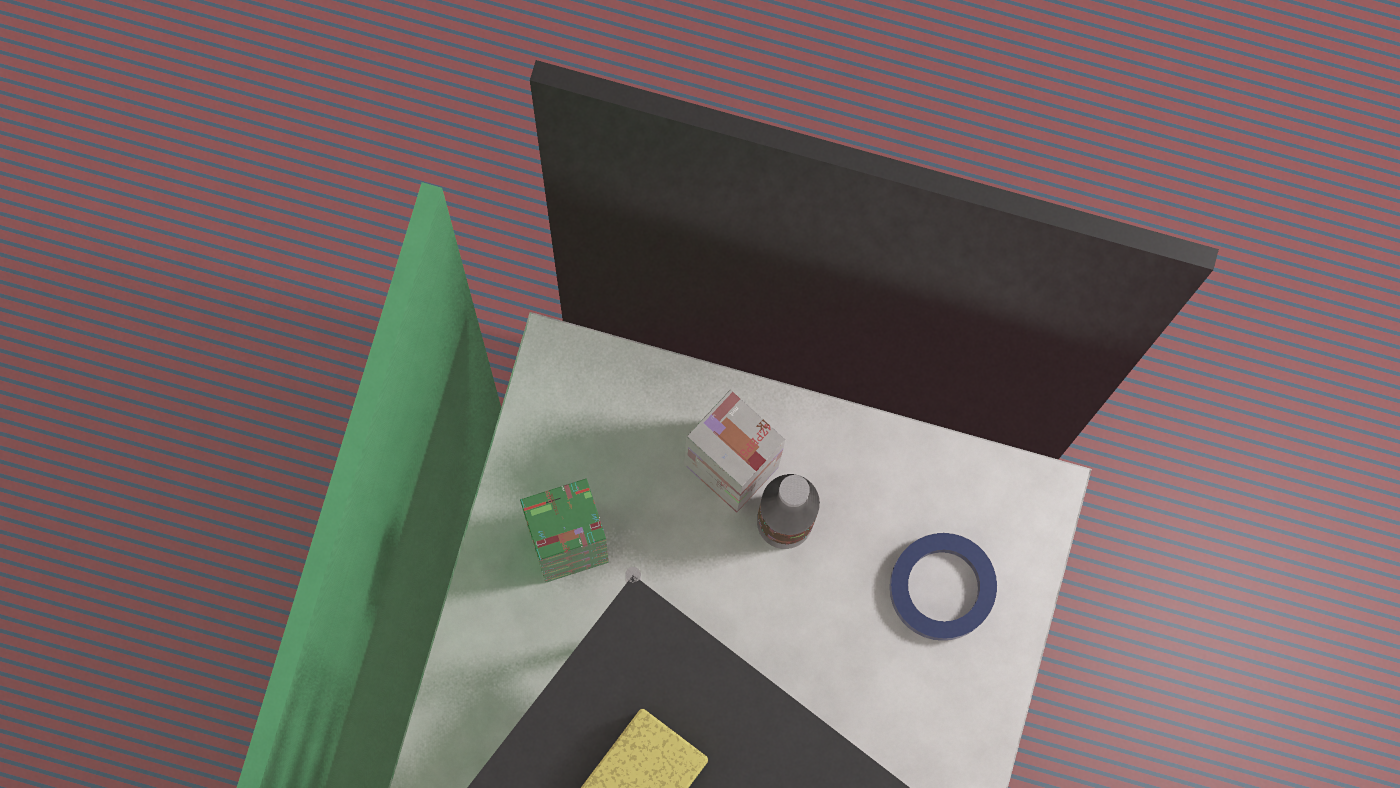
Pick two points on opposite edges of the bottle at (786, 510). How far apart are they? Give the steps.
Actual span ≈ 5.8 cm
Opposite edges: (760, 504), (815, 518)
Span in pixels = √((815 - 760)² + (518 - 504)²) = 57 px
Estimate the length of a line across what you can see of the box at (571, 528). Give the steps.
Actual span ≈ 7.1 cm
Opposite edges: (532, 541), (599, 519)
Span in pixels = √((599 - 532)² + (541 - 519)²) = 71 px
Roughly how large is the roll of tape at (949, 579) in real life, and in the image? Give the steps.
Actual span ≈ 11.3 cm
Opposite edges: (905, 624), (980, 549)
Span in pixels = √((980 - 905)² + (624 - 549)²) = 106 px
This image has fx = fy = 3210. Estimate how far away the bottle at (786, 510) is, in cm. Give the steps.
Depth = focal length × actual span / span in pixels = 3210 × 5.8 / 57 = 326.6 cm
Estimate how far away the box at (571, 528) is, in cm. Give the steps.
Depth = focal length × actual span / span in pixels = 3210 × 7.1 / 71 = 321.0 cm
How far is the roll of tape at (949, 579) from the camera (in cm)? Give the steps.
Depth = focal length × actual span / span in pixels = 3210 × 11.3 / 106 = 342.2 cm
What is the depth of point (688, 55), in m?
4.380
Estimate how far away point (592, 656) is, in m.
2.827
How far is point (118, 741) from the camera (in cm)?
420.7
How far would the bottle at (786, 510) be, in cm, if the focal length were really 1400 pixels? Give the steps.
Depth = focal length × actual span / span in pixels = 1400 × 5.8 / 57 = 142.5 cm
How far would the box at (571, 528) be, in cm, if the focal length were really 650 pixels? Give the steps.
Depth = focal length × actual span / span in pixels = 650 × 7.1 / 71 = 65.0 cm
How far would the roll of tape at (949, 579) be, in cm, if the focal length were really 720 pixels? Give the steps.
Depth = focal length × actual span / span in pixels = 720 × 11.3 / 106 = 76.8 cm
